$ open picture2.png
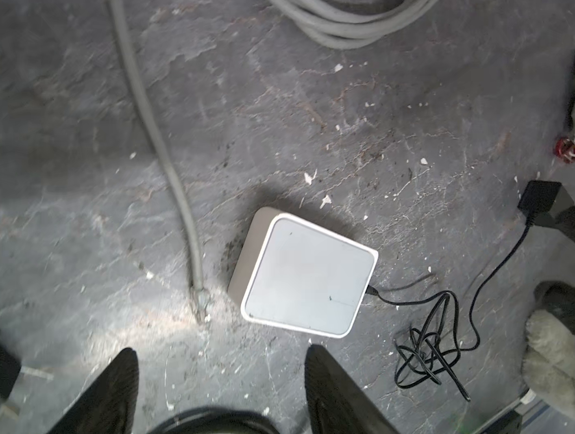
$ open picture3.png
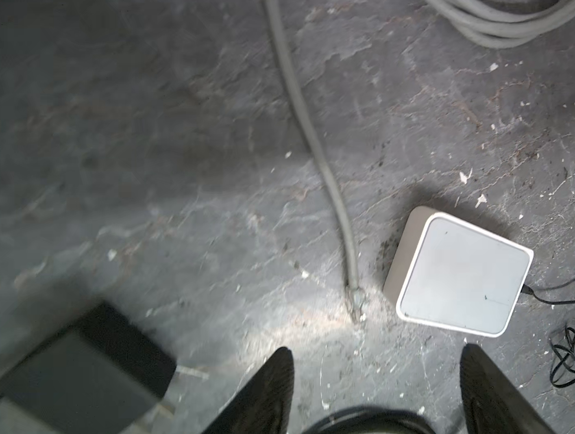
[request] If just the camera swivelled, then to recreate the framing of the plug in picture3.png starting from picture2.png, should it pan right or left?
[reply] left
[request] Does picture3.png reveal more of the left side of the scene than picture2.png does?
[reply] yes
